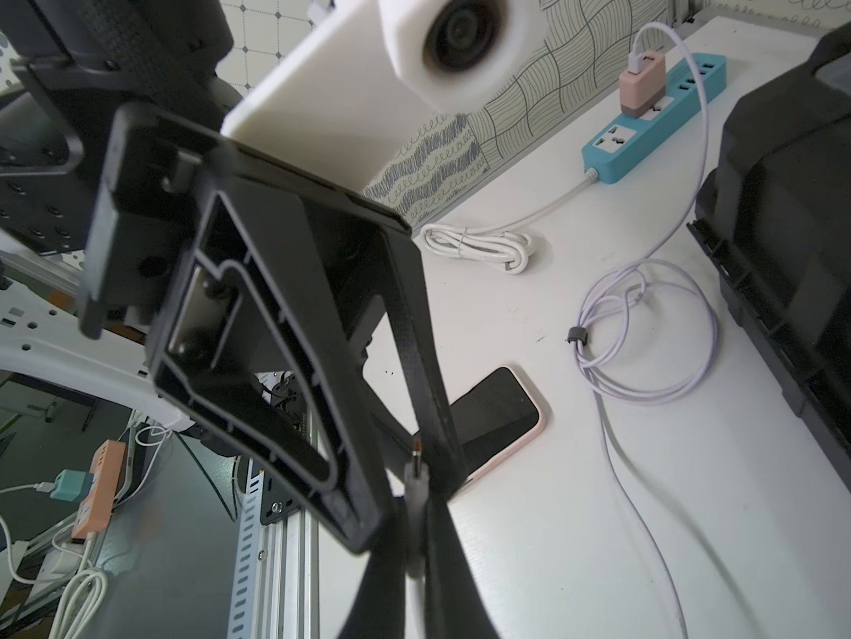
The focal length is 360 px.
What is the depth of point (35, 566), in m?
0.722
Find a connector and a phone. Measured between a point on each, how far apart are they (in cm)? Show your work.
Connector: at (642, 81), depth ≈ 39.8 cm
Phone: at (497, 416), depth ≈ 36.5 cm
Gap across the image ≈ 37.9 cm
Depth gap = 39.8 - 36.5 = 3.3 cm
Distance = √(gap across the image² + depth gap²) = √(37.9² + 3.3²) = 38.0 cm
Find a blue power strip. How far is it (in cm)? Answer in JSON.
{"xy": [631, 136], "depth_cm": 42.0}
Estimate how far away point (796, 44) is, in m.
0.398
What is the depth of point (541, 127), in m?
0.639
